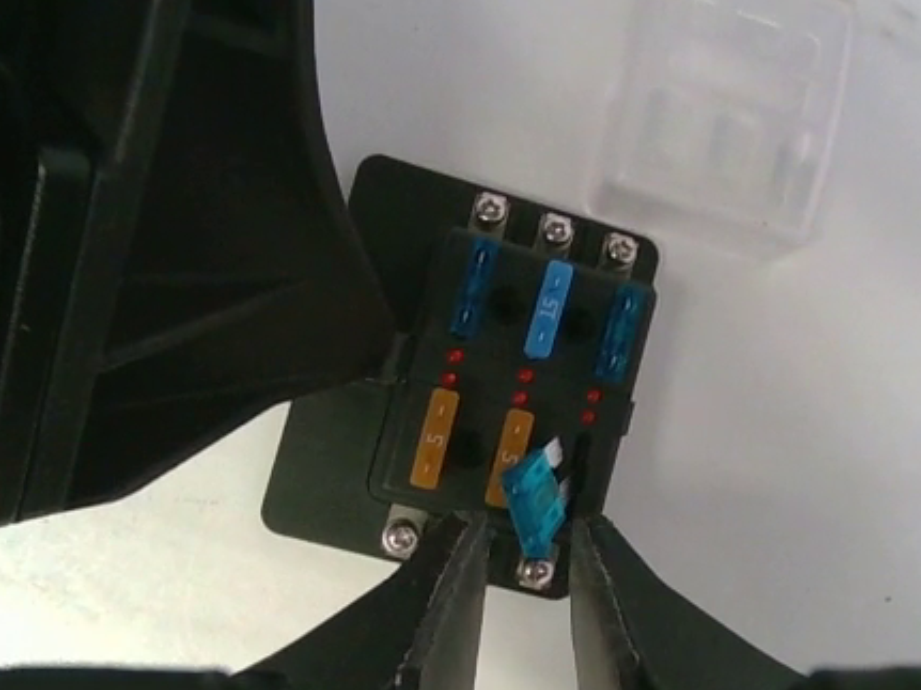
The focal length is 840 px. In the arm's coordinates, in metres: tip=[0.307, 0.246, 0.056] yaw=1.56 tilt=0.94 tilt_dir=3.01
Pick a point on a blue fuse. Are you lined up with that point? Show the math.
Blue fuse: at (558, 285)
Going straight down, the gripper lands at: (497, 525)
Error right in the picture ~ 0.011 m
Error up in the picture ~ 0.048 m
Picture right, in the arm's axes = (cos(yaw), sin(yaw)) = (cos(1.56), sin(1.56)) = (0.011, 1.000)
Picture up, in the arm's axes = (-sin(yaw), cos(yaw)) = (-1.000, 0.011)
Move = error right * picture right + error up * picture up = 0.011 * (0.011, 1.000) + 0.048 * (-1.000, 0.011) = (-0.048, 0.012) m
Target = tip + move = (0.307, 0.246) + (-0.048, 0.012) = (0.259, 0.258) m
Length of the move = sqrt((-0.048)**2 + 0.012**2) = 0.049 m
Lined up (within 0.02 m)? 0.049 >= 0.02, so no
